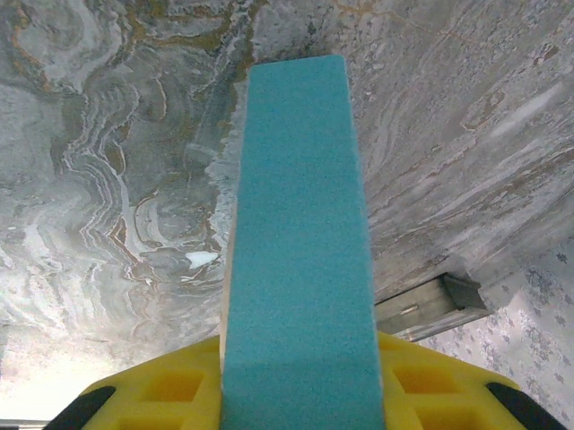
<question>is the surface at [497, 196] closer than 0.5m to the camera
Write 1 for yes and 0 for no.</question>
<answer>1</answer>
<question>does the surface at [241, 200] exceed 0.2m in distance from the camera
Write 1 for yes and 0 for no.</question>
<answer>0</answer>
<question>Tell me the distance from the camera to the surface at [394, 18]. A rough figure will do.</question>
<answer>0.10m.</answer>
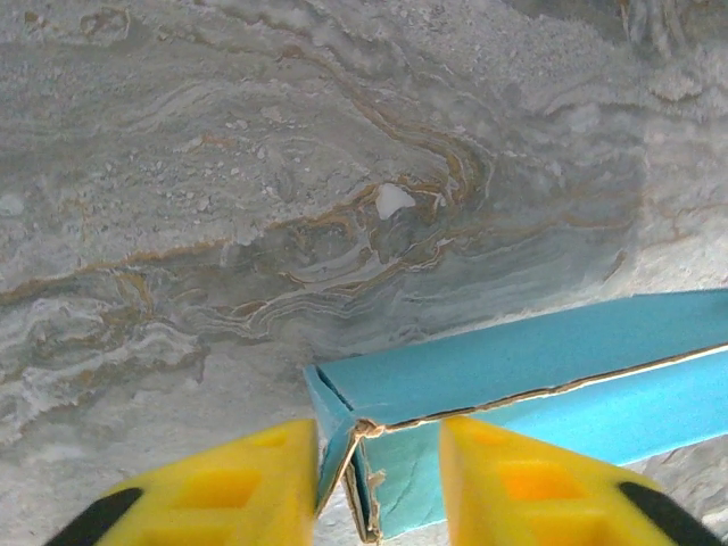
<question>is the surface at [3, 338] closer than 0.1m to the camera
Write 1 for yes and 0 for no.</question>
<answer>0</answer>
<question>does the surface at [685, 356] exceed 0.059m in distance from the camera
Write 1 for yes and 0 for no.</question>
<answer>1</answer>
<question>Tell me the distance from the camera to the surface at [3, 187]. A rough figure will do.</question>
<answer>0.20m.</answer>
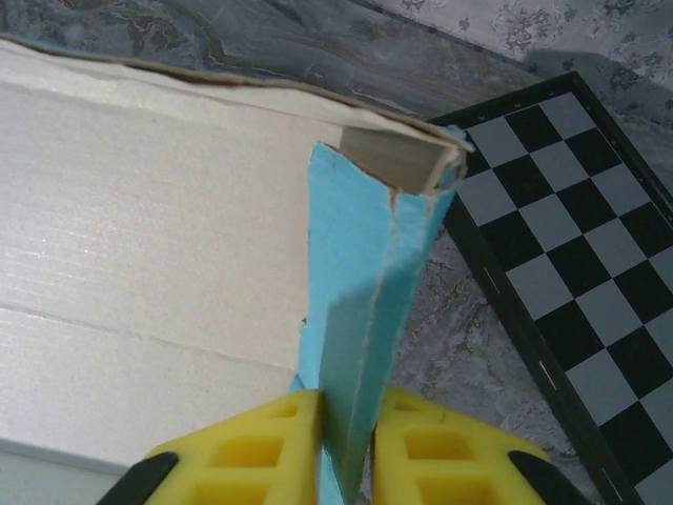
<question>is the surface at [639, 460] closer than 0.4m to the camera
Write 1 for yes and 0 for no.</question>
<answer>1</answer>
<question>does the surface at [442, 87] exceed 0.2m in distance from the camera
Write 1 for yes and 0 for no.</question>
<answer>1</answer>
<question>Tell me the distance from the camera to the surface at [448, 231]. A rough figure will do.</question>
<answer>0.36m.</answer>
